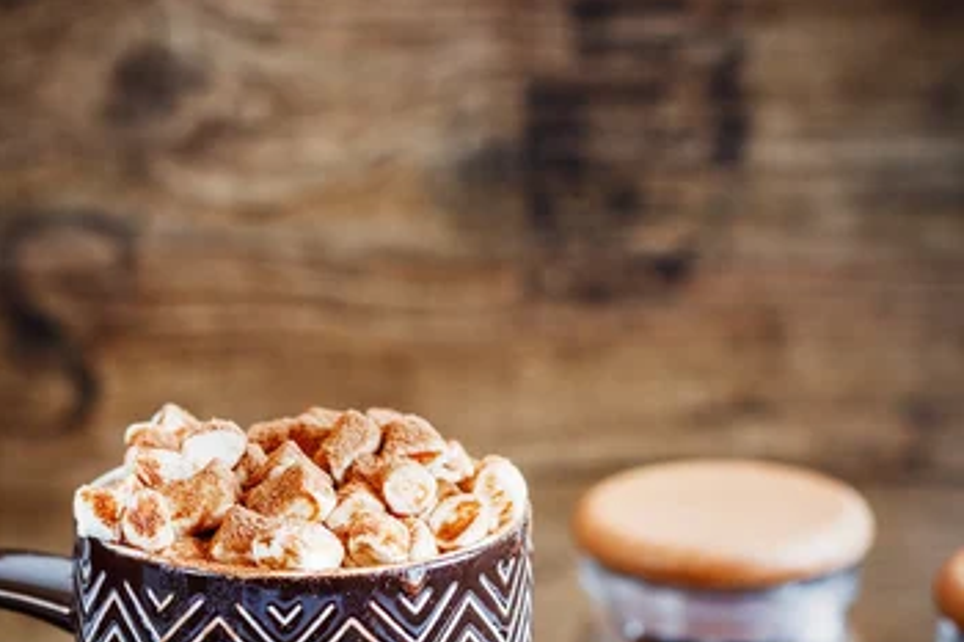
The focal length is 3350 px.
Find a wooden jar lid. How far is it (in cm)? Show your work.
Location: (725, 524)
Edge pixels: (577, 522), (874, 527)
Size in the image = √((874 - 577)² + (527 - 522)²) = 297 px
True size ≈ 6.5 cm
Depth = focal length · true size / size in the image = 3350 · 6.5 / 297 = 73.3 cm
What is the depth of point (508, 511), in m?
0.600
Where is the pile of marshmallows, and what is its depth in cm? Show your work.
Location: (301, 494)
Edge pixels: (75, 500), (527, 494)
Size in the image = √((527 - 75)² + (500 - 494)²) = 452 px
True size ≈ 8.0 cm
Depth = focal length · true size / size in the image = 3350 · 8.0 / 452 = 59.3 cm
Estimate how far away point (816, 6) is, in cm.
86.9
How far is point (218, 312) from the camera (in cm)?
90.3
